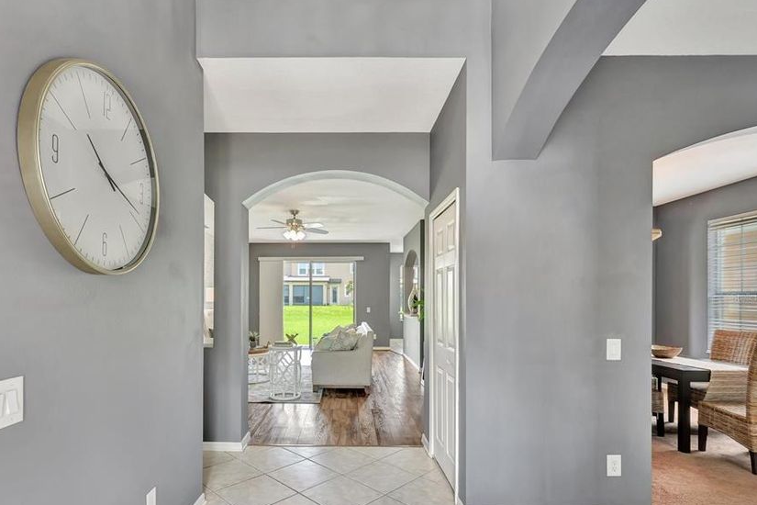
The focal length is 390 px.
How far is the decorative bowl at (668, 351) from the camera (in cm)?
377.1
